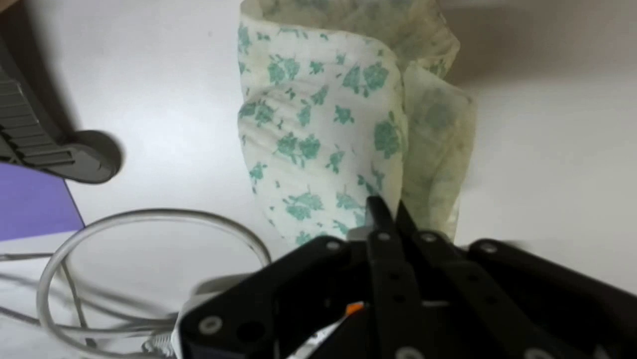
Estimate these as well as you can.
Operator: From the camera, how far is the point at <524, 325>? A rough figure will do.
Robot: Around 0.08 meters
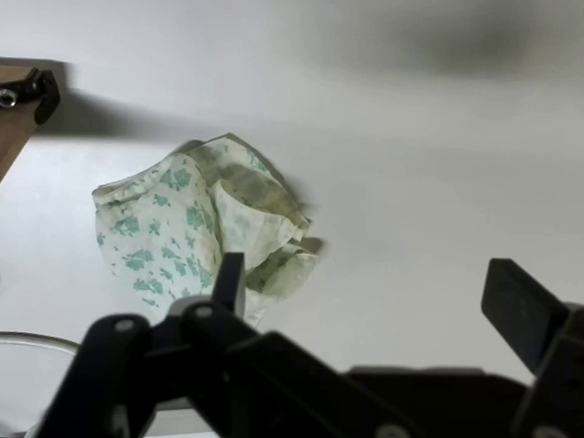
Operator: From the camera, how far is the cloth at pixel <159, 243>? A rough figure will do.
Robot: Around 0.34 meters
